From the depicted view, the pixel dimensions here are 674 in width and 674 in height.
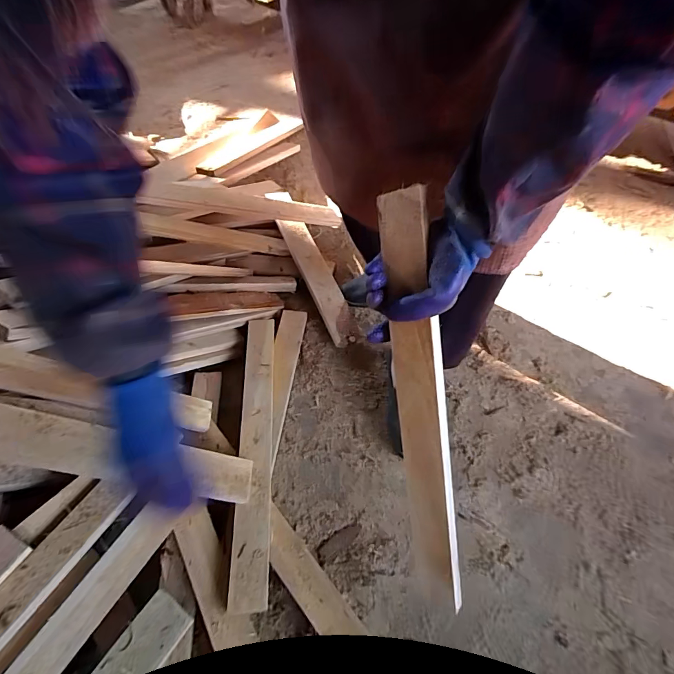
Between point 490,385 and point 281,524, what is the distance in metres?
0.474

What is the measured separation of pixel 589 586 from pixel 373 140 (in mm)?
714

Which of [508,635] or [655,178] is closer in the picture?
[508,635]

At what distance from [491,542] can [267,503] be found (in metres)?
0.366

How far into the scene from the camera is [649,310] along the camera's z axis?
883mm

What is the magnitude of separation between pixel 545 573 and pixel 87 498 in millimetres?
713

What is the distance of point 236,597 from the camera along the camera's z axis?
21.32 inches

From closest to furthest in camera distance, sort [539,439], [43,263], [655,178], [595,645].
[43,263]
[595,645]
[539,439]
[655,178]

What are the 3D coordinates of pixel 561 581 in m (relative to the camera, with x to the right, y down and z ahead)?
(0.344, 0.375, 0.597)

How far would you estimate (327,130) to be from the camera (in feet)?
1.598

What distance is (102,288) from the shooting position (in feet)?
0.964

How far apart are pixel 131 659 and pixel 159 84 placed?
1.901 meters

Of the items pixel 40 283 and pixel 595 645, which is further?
pixel 595 645

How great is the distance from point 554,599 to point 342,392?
480 millimetres

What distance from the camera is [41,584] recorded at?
1.716 feet

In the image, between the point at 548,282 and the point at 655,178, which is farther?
the point at 655,178

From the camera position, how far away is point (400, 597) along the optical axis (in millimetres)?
590

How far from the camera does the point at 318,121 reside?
48.4cm

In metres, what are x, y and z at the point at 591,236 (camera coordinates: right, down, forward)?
(0.675, -0.266, 1.031)

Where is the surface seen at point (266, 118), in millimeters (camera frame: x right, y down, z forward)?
(-261, -810, 1439)

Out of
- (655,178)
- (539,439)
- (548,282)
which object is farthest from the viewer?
(655,178)

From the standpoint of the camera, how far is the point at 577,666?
0.539 m

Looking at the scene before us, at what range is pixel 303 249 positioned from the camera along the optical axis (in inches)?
38.02
